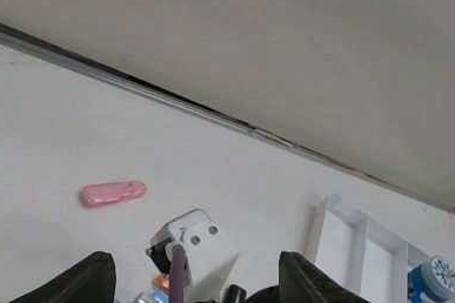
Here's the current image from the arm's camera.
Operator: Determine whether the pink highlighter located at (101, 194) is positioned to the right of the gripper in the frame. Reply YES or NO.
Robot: NO
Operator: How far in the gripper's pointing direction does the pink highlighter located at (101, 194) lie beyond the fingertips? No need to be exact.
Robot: 28cm or so.
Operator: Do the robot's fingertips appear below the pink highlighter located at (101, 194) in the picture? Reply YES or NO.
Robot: YES.
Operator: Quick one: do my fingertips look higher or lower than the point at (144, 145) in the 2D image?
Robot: In the 2D image, the fingertips appear lower than the point at (144, 145).
